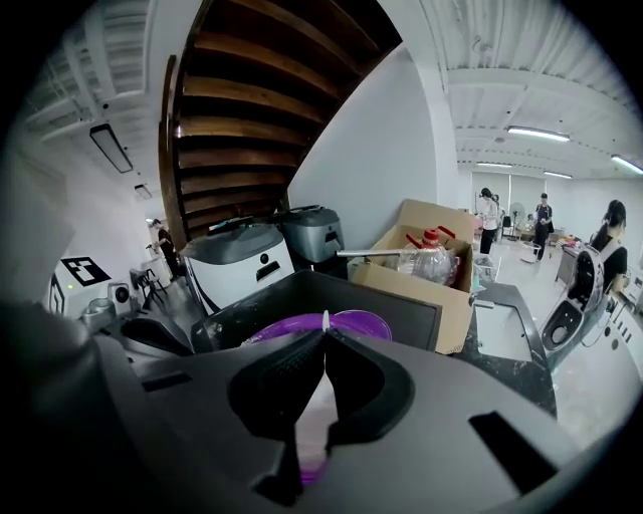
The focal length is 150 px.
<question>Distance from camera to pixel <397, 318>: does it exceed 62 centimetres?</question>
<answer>no</answer>
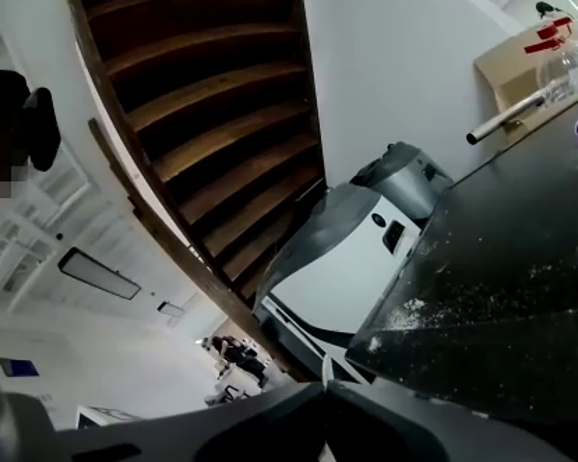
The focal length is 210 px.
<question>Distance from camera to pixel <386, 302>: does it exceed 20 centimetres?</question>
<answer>yes</answer>
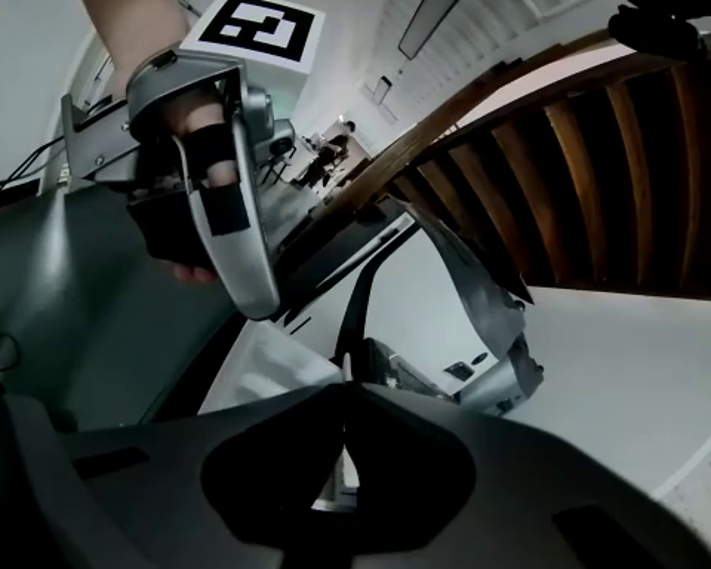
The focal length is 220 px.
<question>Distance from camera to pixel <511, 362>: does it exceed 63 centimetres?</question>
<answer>yes</answer>
